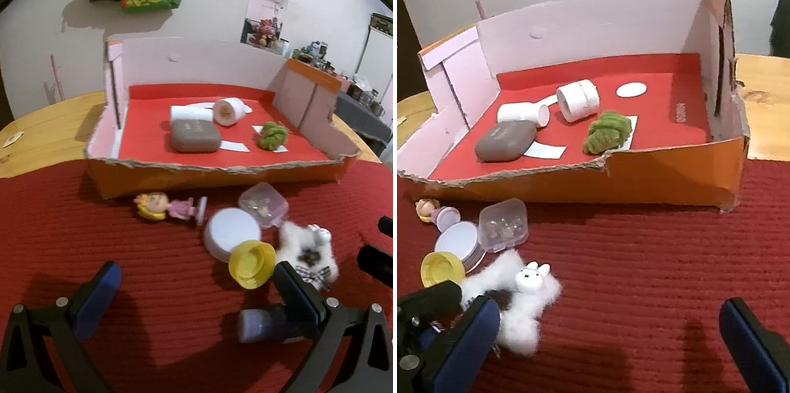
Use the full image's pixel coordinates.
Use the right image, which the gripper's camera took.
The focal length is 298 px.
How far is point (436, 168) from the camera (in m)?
0.262
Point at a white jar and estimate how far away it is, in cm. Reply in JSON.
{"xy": [461, 244], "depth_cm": 18.3}
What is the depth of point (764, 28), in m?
0.969
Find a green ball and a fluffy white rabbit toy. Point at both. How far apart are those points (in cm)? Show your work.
Green ball: at (607, 132), depth ≈ 21.3 cm
Fluffy white rabbit toy: at (526, 296), depth ≈ 14.6 cm
Difference across the image ≈ 11.3 cm
Depth difference = 21.3 − 14.6 = 6.7 cm
Total distance = √(difference across the image² + depth difference²) = √(11.3² + 6.7²) = 13.1 cm
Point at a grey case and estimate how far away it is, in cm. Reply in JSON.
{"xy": [506, 143], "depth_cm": 23.2}
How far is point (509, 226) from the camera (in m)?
0.184
